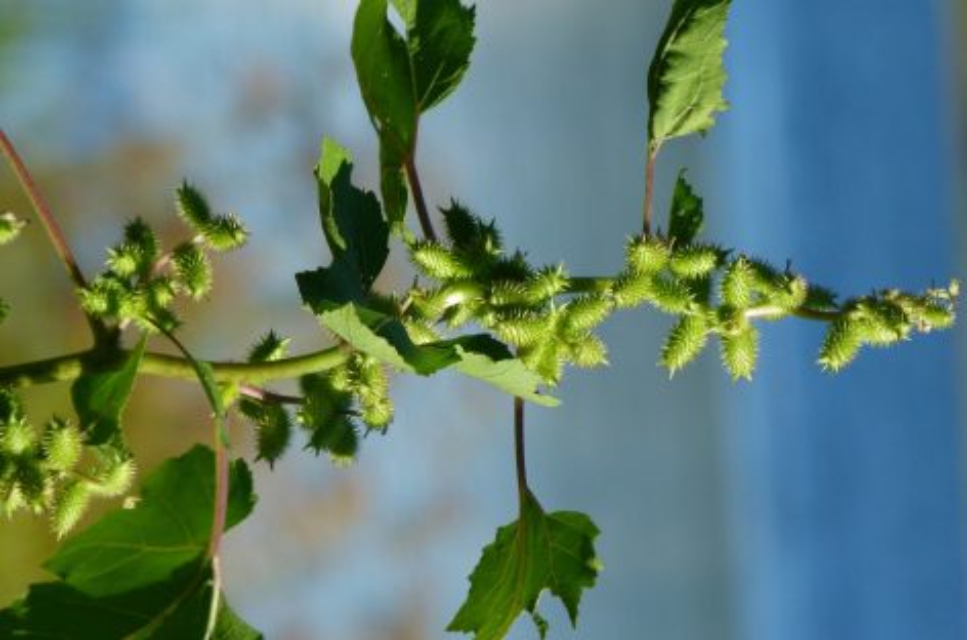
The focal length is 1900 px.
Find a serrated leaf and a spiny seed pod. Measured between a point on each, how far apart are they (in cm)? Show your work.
Serrated leaf: pixel (154, 528), depth: about 56.9 cm
Spiny seed pod: pixel (439, 261), depth: about 56.0 cm
Gap in the image plane: about 11.7 cm
Depth gap = 56.9 - 56.0 = 0.9 cm
Total distance = sqrt(gap in the image plane^2 + depth gap^2) = sqrt(11.7^2 + 0.9^2) = 11.7 cm
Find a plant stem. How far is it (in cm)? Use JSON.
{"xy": [521, 450], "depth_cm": 61.4}
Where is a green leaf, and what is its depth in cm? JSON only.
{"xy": [431, 353], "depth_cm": 52.1}
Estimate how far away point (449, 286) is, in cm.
56.0
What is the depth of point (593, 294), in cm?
56.4
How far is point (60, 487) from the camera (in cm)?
56.9
